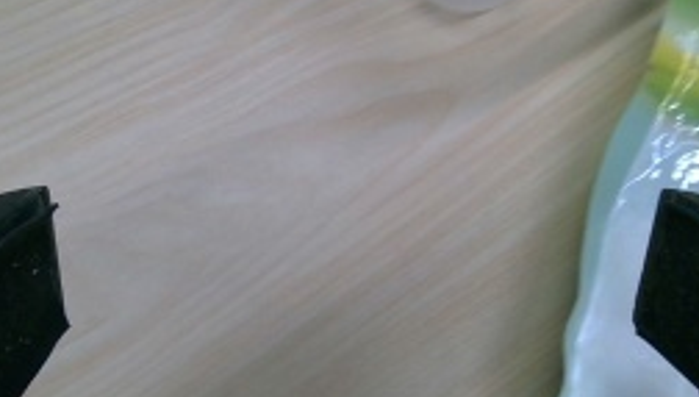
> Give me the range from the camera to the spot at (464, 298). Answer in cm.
about 18.0 cm
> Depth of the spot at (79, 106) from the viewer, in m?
about 0.187 m
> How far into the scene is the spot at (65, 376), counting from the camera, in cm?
about 15.8 cm
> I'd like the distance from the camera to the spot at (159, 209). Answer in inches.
about 7.0 in
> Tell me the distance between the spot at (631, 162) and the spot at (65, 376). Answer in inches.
about 6.8 in
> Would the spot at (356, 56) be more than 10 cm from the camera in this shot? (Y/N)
Y
